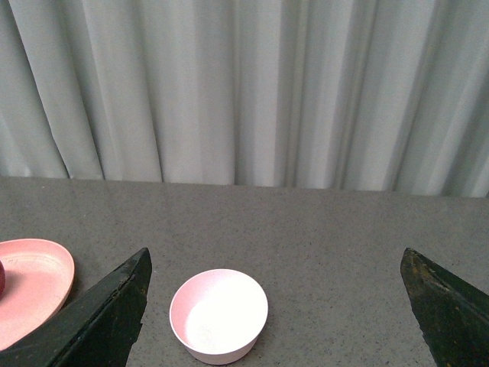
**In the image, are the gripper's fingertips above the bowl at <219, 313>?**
Yes.

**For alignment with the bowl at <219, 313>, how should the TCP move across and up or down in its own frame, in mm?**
Shift 43 millimetres left and 290 millimetres down.

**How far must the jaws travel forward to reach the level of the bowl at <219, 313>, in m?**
0.198 metres more.

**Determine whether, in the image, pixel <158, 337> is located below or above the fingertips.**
In the image, pixel <158, 337> is below the fingertips.

